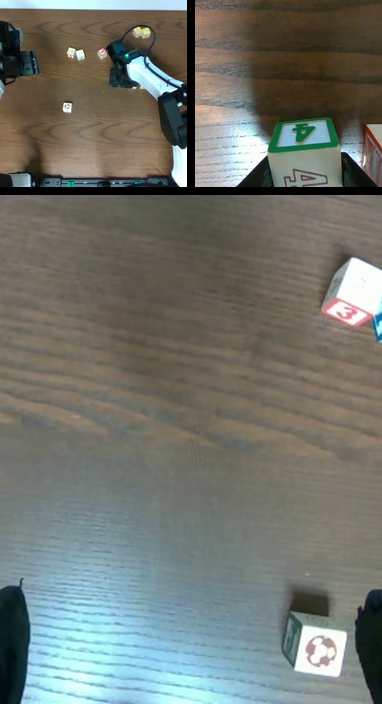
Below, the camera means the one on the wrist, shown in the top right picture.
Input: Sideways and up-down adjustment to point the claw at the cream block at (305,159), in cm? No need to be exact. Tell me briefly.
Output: Shift it 0cm right and 2cm up.
